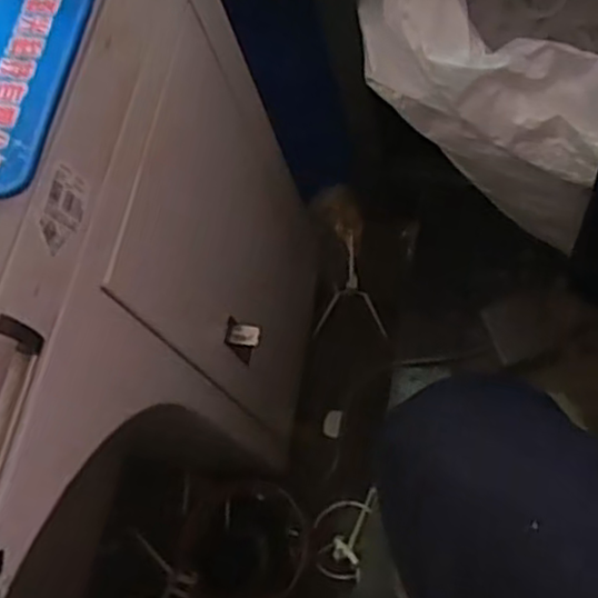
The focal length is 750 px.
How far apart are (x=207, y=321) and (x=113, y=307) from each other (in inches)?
6.79

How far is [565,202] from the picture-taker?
0.742m

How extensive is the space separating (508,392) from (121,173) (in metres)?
0.285

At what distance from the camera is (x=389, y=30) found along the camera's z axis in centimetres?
66.4

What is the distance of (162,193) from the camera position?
555mm

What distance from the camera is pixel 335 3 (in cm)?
74.2

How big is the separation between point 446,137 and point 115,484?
52.3 cm

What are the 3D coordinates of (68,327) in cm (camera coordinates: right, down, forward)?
(-12.4, 1.4, 45.5)

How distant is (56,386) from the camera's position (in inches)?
17.92

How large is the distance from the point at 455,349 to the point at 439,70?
401 mm

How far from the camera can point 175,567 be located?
93.2 centimetres

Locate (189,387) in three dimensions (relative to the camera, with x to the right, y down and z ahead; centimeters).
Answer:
(-8.2, 6.9, 63.8)

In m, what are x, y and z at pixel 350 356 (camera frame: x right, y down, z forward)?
(0.079, 0.080, 1.090)

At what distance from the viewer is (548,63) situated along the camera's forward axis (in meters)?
0.618

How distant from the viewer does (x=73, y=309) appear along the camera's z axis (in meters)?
0.461

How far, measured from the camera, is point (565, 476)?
0.442 metres

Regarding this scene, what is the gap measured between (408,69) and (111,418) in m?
0.387
